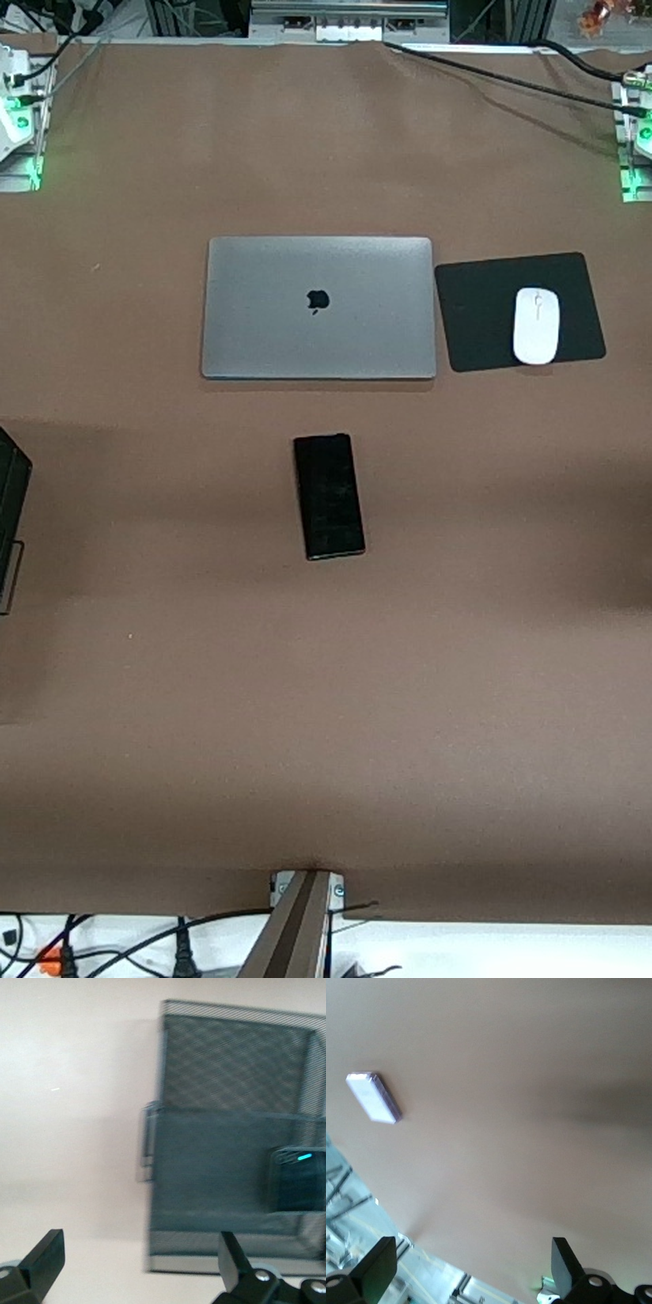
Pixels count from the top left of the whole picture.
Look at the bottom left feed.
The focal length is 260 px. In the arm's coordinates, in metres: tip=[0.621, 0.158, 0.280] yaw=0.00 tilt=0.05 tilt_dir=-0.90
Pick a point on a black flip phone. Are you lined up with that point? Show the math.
Black flip phone: at (299, 1179)
Spot straight below the gripper: (146, 1171)
Offset right in the picture ~ 0.181 m
Offset up in the picture ~ -0.011 m
Picture right, in the arm's axes = (cos(yaw), sin(yaw)) = (cos(0.00), sin(0.00)) = (1.000, 0.000)
Picture up, in the arm's axes = (-sin(yaw), cos(yaw)) = (0.000, 1.000)
Move = offset right * picture right + offset up * picture up = 0.181 * (1.000, 0.000) + (-0.011) * (0.000, 1.000) = (0.181, -0.011) m
New position = tip + move = (0.621, 0.158) + (0.181, -0.011) = (0.802, 0.147) m
Distance to move = sqrt(0.181**2 + (-0.011)**2) = 0.181 m
Lined up (within 0.02 m)? 0.181 >= 0.02, so no
